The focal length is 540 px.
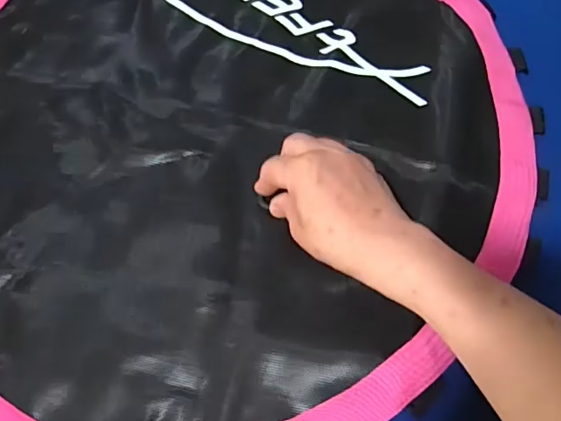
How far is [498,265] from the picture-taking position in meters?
0.437

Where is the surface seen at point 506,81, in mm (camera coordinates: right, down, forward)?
(238, -145, 527)

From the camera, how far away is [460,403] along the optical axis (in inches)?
15.38

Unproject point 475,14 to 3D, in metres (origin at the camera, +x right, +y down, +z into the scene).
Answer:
(0.221, -0.233, 0.564)

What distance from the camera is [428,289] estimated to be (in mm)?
340

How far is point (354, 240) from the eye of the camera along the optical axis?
1.198 ft

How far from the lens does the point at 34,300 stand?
47.2 cm

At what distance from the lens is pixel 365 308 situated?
0.425 m

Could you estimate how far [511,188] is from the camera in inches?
18.52

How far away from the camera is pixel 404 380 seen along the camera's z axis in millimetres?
386

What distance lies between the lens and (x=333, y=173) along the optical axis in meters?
0.388
